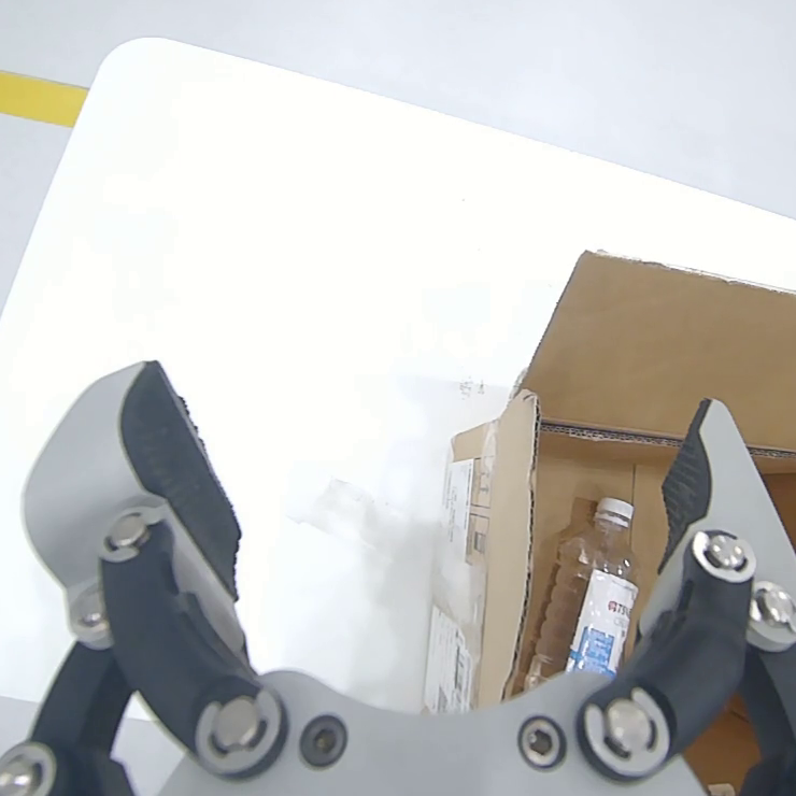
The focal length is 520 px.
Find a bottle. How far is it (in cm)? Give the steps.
Pixel: (582, 633)
Edges: (552, 589), (630, 609)
Span in pixels = sqrt((630 - 552)**2 + (609 - 589)**2) = 81 px
True span ~ 6.4 cm
Distance = focal length * true span / span in pixels = 520 * 6.4 / 81 = 41.1 cm
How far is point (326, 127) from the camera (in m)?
0.504
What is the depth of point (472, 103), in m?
1.274
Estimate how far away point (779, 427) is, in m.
0.332
